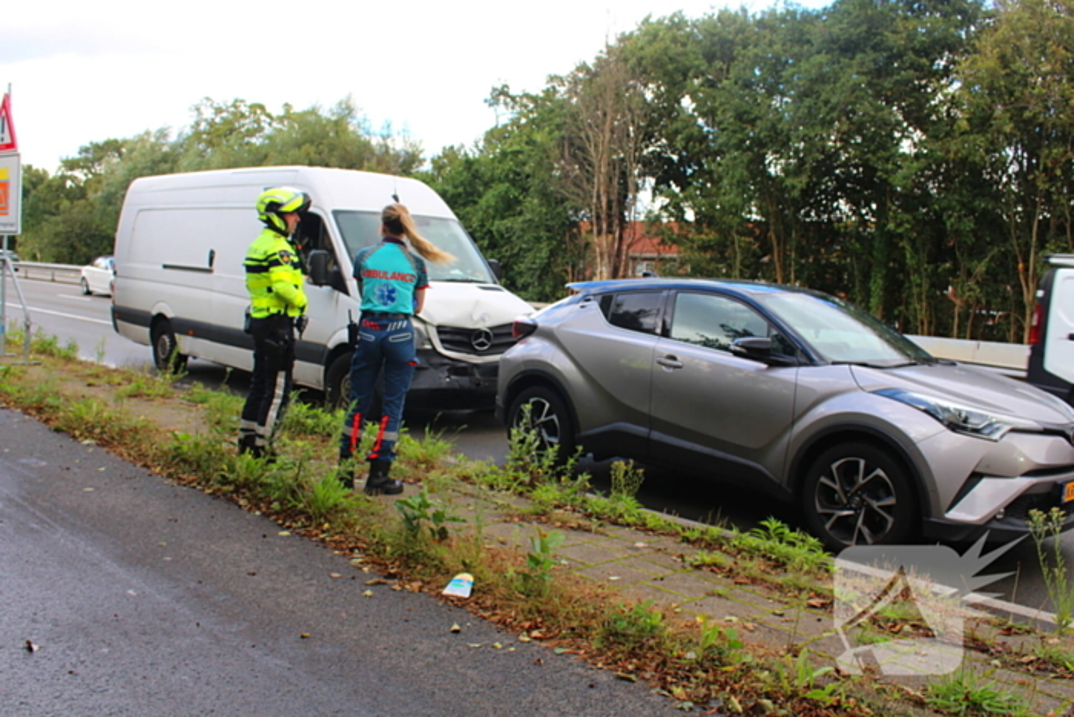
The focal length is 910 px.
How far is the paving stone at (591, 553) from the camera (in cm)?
503.1
